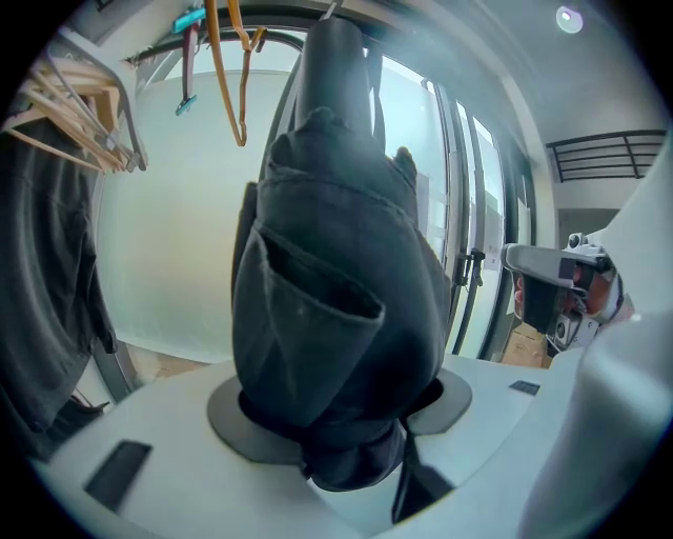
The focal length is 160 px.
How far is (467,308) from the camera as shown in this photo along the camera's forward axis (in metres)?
0.70

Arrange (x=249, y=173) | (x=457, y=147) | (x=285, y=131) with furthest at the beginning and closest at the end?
(x=457, y=147) → (x=249, y=173) → (x=285, y=131)

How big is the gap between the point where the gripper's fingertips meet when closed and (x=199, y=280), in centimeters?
52.3

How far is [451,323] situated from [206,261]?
1.14 metres

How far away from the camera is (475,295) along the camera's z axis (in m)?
0.68

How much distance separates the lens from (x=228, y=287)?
427 mm

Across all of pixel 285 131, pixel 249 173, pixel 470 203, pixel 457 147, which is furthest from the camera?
pixel 470 203

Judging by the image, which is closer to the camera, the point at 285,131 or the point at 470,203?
the point at 285,131

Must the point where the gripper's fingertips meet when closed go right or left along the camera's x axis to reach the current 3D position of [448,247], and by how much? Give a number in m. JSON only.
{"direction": "right", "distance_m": 0.479}

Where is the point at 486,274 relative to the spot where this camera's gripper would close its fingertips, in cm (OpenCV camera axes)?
(98.4, -2.0, 72.6)

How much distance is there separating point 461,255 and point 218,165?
0.97 meters

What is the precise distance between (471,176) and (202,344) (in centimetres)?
147.8

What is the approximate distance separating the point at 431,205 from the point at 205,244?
0.86 m

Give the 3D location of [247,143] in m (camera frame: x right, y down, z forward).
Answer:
(-0.283, -0.394, 0.381)

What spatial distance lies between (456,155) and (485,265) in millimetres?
717

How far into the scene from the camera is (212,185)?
1.223ft

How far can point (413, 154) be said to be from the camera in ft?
1.84

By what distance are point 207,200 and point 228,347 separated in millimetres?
486

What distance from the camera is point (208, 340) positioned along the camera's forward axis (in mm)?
430

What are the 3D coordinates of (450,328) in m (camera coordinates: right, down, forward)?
(0.642, 0.341, 0.765)

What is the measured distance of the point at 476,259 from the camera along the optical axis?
2.160 ft

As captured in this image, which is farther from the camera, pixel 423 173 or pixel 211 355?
pixel 423 173

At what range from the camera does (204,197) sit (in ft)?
1.22

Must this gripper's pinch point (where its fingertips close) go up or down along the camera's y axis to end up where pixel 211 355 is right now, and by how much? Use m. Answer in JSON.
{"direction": "down", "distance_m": 0.255}

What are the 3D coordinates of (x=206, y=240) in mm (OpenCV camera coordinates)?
(-392, -86, 392)

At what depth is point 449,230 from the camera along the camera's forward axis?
61.4 cm
